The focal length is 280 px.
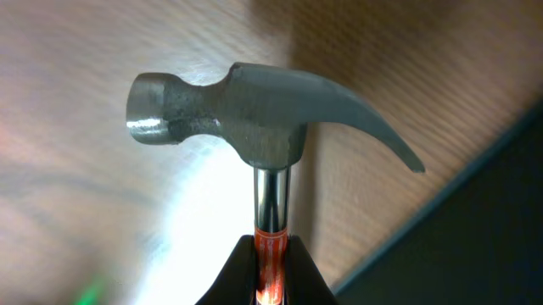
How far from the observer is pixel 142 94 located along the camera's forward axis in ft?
0.219

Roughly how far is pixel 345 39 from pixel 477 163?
0.279 feet

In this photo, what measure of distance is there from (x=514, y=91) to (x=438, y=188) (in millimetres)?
53

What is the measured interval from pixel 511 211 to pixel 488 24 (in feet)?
0.307

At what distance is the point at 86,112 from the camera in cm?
12.9

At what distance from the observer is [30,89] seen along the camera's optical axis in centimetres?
12.5

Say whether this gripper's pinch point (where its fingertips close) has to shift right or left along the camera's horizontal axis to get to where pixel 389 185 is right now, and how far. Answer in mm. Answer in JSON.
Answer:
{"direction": "right", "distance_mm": 59}

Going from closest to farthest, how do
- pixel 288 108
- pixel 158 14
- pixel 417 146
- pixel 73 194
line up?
pixel 288 108
pixel 158 14
pixel 417 146
pixel 73 194

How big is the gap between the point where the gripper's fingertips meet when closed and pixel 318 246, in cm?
7.4

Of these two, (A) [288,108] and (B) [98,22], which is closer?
(A) [288,108]

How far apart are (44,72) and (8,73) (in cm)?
1.7

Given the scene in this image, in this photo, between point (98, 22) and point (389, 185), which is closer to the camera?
point (98, 22)

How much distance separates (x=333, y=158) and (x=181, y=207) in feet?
0.285

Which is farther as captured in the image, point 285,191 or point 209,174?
point 209,174

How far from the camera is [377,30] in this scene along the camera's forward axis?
0.105 m

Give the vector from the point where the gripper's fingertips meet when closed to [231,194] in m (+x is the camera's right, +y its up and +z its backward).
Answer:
(-0.022, 0.012, -0.051)

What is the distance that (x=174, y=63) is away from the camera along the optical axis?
0.380 ft

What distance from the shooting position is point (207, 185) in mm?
145

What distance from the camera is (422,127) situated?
0.123m

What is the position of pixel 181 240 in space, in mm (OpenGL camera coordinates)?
(-55, -52, -165)

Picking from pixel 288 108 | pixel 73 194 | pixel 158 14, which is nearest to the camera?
pixel 288 108

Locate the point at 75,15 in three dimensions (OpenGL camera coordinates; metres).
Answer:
(-0.080, 0.055, -0.109)

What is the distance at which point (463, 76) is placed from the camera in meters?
0.111

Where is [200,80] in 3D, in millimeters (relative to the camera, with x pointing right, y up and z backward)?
(-32, 31, -119)

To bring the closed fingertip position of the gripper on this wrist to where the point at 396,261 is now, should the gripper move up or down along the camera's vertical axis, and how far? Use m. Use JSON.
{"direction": "down", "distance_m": 0.027}

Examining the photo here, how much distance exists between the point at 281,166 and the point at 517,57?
108mm

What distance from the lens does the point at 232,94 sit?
68mm
